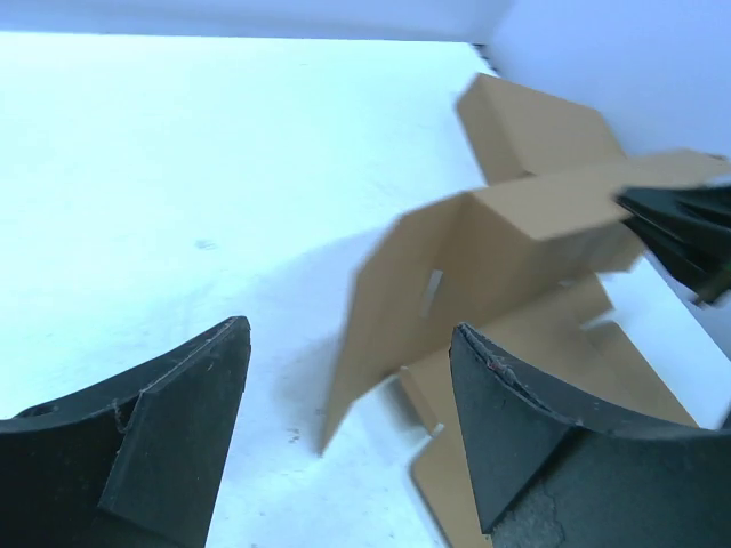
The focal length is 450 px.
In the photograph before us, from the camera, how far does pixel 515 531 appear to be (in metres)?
0.085

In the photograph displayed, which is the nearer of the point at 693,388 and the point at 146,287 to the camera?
the point at 146,287

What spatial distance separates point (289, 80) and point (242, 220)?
0.226m

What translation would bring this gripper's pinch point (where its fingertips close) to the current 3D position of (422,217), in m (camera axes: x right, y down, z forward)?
(0.040, -0.054, 0.120)

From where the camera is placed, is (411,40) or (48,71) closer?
(48,71)

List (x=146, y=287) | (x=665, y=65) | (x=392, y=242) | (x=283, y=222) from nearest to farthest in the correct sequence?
(x=392, y=242), (x=146, y=287), (x=283, y=222), (x=665, y=65)

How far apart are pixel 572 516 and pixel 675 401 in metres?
0.592

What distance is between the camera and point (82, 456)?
6.2 centimetres

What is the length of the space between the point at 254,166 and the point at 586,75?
0.616m

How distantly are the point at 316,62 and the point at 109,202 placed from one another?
0.342 meters

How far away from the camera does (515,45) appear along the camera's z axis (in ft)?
2.721

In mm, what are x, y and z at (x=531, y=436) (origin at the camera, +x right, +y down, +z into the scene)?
(29, 27, 77)

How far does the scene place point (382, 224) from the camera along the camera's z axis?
0.483 metres

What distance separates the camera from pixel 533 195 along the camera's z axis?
0.995 ft

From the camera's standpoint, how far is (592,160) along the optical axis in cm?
63.5

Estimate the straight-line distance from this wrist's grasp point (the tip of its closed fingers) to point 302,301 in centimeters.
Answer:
24.9

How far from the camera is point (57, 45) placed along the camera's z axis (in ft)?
1.359

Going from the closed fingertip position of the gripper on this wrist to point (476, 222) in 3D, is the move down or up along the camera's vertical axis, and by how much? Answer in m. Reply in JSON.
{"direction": "up", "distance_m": 0.054}

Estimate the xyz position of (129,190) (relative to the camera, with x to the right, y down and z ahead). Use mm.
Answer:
(-196, -75, 374)

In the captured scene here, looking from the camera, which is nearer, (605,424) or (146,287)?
(605,424)

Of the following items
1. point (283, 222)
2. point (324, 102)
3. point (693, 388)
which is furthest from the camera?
point (693, 388)

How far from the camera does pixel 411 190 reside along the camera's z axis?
53.1 centimetres

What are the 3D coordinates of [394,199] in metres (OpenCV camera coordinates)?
(0.036, -0.091, 0.511)

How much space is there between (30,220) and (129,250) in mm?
70

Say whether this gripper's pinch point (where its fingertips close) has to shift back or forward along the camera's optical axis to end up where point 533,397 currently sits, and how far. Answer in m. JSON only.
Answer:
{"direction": "back", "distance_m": 0.065}

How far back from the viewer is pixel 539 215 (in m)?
0.286

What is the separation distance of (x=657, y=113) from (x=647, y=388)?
1.415ft
